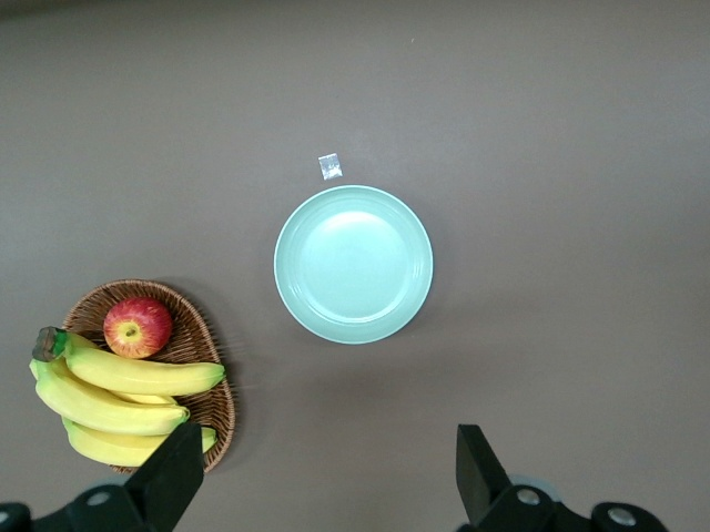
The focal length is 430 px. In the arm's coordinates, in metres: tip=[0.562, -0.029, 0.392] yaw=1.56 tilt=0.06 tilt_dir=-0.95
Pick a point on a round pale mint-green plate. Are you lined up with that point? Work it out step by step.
Round pale mint-green plate: pixel (353, 264)
Spot straight below the gripper: (365, 282)
Offset right in the image ≈ -0.015 m
Offset up in the image ≈ 0.023 m
Image right, in the arm's axes = (cos(yaw), sin(yaw)) = (cos(1.56), sin(1.56)) = (0.011, 1.000)
Image up, in the arm's axes = (-sin(yaw), cos(yaw)) = (-1.000, 0.011)
Move = offset right × image right + offset up × image up = -0.015 × (0.011, 1.000) + 0.023 × (-1.000, 0.011) = (-0.023, -0.015) m
Target = tip + move = (0.562, -0.029) + (-0.023, -0.015) = (0.539, -0.044) m
Length of the move = √((-0.023)² + (-0.015)²) = 0.027 m
Lined up (within 0.02 m)? 0.027 ≥ 0.02, so no
